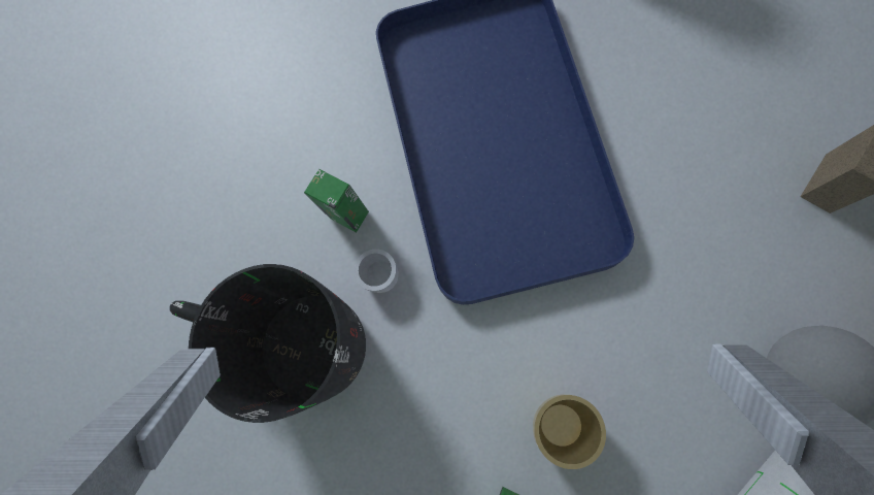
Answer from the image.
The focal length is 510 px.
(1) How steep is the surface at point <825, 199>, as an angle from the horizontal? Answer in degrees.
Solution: 90
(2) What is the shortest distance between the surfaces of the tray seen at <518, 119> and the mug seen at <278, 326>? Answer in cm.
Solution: 6.5
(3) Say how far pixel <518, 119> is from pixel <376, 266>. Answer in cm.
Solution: 17.1
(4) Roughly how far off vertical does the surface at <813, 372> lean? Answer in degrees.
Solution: 50
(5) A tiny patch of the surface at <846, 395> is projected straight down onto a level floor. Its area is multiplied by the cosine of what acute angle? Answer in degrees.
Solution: 23
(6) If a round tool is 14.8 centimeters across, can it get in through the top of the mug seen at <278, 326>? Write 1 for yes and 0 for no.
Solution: 0
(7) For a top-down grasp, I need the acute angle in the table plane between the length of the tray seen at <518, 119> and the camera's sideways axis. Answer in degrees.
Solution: 76
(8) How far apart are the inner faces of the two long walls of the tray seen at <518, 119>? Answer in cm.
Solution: 14.9
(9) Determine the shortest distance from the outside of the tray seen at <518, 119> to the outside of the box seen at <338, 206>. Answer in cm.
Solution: 4.1
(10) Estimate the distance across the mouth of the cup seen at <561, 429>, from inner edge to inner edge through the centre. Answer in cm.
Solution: 4.0
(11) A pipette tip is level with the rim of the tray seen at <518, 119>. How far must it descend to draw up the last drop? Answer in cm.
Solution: 1.9
